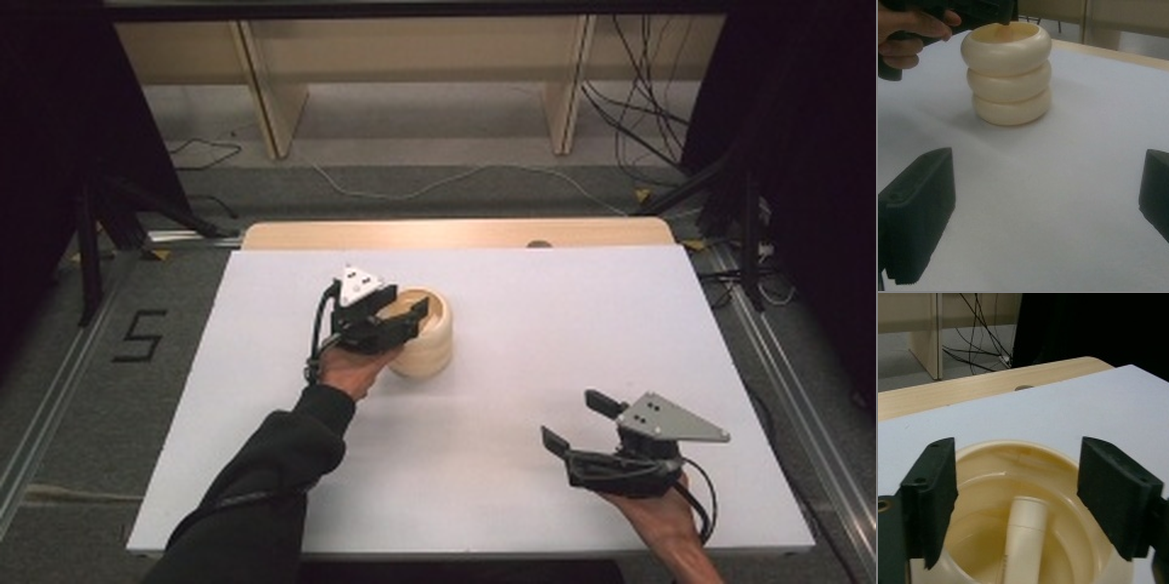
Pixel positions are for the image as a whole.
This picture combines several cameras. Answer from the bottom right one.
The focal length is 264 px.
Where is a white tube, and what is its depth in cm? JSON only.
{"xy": [1025, 536], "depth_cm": 15.4}
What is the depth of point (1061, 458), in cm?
14.6
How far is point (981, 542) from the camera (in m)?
0.19
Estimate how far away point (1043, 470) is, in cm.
15.6
